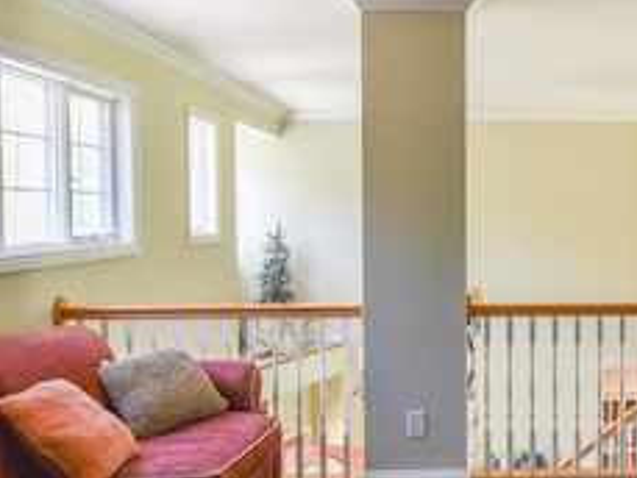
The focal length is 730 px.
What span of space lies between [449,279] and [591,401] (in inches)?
162

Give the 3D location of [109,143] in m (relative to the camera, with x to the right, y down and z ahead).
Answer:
(-1.15, -0.55, 4.74)

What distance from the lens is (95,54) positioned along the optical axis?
4.40 m

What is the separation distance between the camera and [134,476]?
9.08ft

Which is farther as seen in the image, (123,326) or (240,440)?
(123,326)

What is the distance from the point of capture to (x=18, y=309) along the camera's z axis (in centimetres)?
377

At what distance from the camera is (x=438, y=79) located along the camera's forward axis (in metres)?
3.54

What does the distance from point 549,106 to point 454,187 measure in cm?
378

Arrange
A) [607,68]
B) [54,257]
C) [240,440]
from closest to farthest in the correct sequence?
1. [240,440]
2. [54,257]
3. [607,68]

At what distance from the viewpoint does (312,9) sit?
13.1 feet

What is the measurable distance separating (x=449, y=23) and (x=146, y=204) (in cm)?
236

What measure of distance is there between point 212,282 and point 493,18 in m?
3.14

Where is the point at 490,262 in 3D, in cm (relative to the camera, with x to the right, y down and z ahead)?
(182, 24, 735)

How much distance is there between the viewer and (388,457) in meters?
3.61

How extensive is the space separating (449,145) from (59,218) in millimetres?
2068

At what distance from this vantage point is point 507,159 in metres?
7.30

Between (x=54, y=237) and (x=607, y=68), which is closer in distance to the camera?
(x=54, y=237)

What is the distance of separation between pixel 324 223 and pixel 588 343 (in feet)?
9.58

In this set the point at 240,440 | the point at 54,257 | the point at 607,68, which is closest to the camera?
the point at 240,440

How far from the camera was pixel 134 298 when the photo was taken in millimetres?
4865

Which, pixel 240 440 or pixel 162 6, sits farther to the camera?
pixel 162 6

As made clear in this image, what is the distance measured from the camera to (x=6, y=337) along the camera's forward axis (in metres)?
3.30

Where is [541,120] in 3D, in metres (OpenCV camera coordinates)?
(2.31, -1.22, 7.23)
